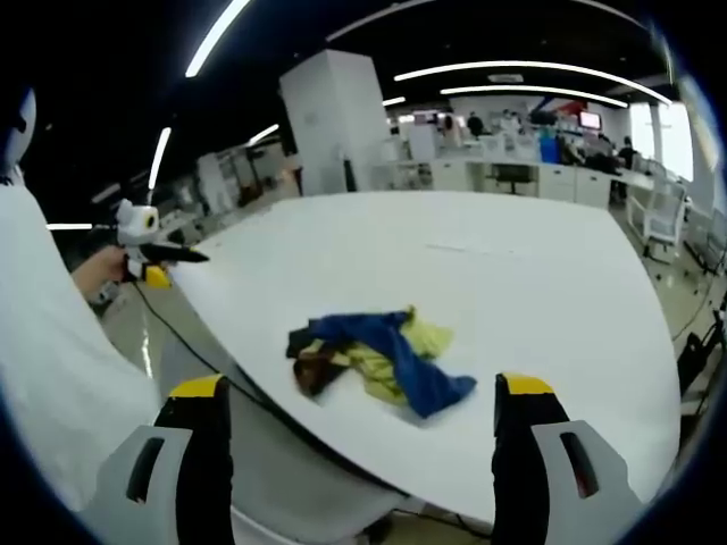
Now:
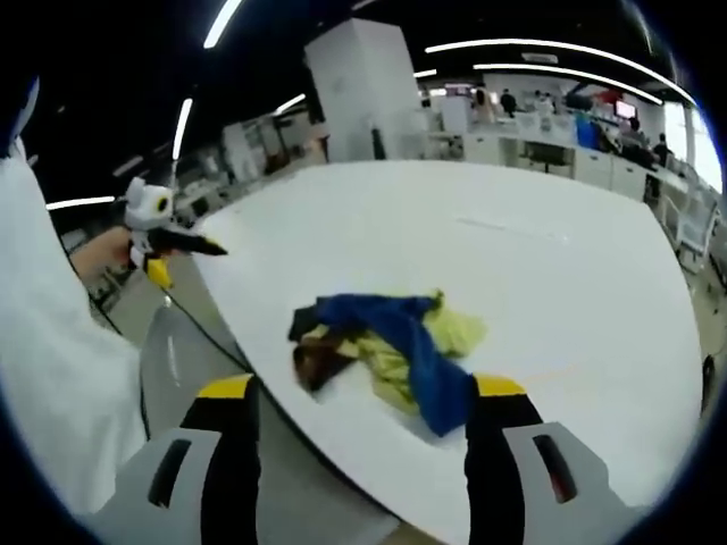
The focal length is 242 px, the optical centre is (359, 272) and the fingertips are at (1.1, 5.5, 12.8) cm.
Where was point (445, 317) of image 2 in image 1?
[418, 327]
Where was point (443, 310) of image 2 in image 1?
[416, 322]
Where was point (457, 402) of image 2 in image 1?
[436, 392]
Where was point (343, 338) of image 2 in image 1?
[335, 350]
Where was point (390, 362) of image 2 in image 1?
[377, 365]
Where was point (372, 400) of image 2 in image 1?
[365, 397]
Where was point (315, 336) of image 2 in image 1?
[311, 351]
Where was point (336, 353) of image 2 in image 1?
[331, 363]
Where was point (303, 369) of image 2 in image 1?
[303, 380]
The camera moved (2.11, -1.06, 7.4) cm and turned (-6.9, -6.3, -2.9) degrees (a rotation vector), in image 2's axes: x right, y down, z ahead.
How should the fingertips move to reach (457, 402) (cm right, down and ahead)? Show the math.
In image 1: (436, 392)
Lens distortion: too large to triangulate
Depth ≈ 21.1 cm
Right of the camera ≈ 10.2 cm
Down from the camera ≈ 13.6 cm
From the fingertips = (right, down, depth) − fingertips = (10.2, 13.6, 21.1) − (1.1, 5.5, 12.8) = (9.1, 8.1, 8.3) cm
Would the fingertips close on that exact spot? no
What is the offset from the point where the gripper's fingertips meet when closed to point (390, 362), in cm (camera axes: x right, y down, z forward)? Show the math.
In image 1: (377, 365)
Lens distortion: small
Corrected for the turn = (377, 365) rotated by (6.9, 6.3, 2.9) degrees = (399, 335)
Shift in y = 335 − 362 = -27 px
Pixels from centre = 335 − 272 = 63 px
Depth = (focal length × move down − pixels from centre × move ahead) / shift = (242 × (-1.06) − 63 × 7.4) / (-27) = (-256.52 − 466.2) / (-27) = -722.72 / (-27) = 26.8 cm
Right of the camera ≈ 3.6 cm
Down from the camera ≈ 10.6 cm
From the fingertips = (right, down, depth) − fingertips = (3.6, 10.6, 26.8) − (1.1, 5.5, 12.8) = (2.5, 5.1, 14.0) cm
Would the fingertips close on that exact spot? no
